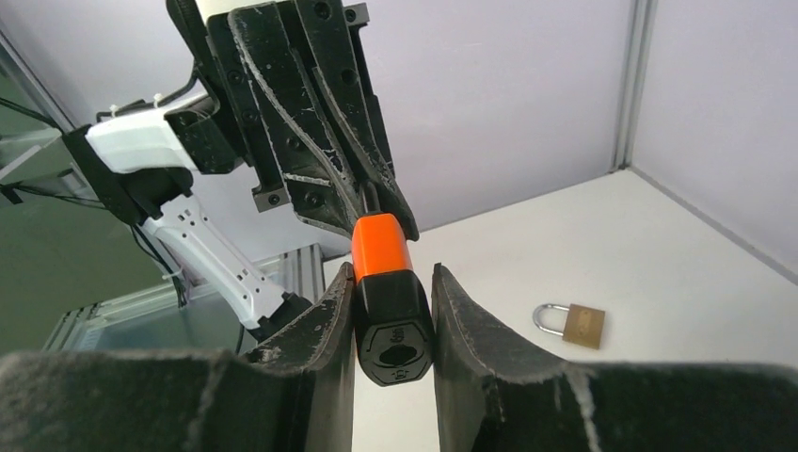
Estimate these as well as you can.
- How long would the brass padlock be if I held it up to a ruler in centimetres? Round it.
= 10
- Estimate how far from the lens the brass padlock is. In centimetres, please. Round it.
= 59
